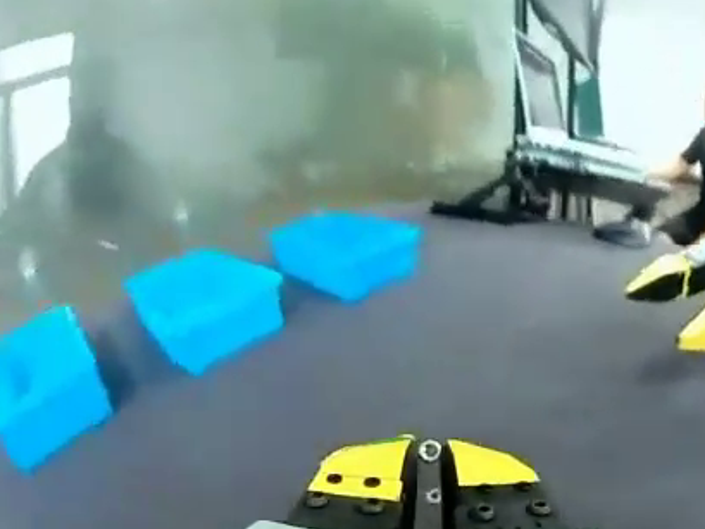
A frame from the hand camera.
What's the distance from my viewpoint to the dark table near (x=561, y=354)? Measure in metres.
Somewhere near 0.258 m.
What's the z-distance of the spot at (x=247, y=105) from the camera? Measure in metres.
0.558 m.
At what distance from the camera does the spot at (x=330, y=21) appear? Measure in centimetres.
It's 60.9 cm away.
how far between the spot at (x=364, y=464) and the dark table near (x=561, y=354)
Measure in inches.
About 9.5 in apart.
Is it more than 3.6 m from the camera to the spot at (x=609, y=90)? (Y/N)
N
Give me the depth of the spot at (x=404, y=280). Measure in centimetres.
43.1 cm.
